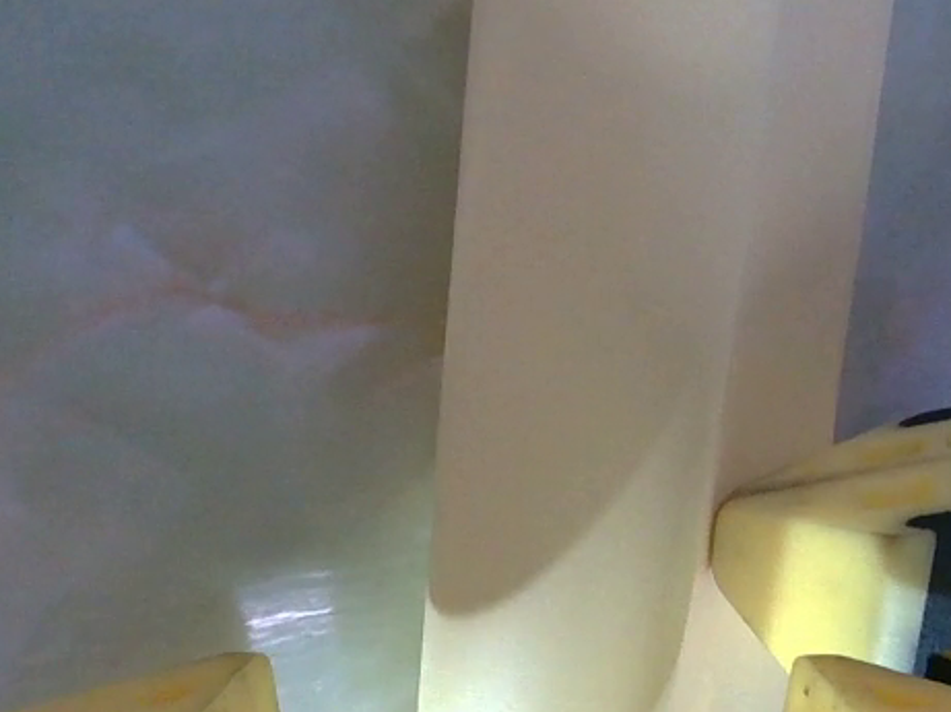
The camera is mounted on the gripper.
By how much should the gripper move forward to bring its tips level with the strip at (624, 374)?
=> 1.3 in
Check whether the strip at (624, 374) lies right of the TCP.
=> Yes
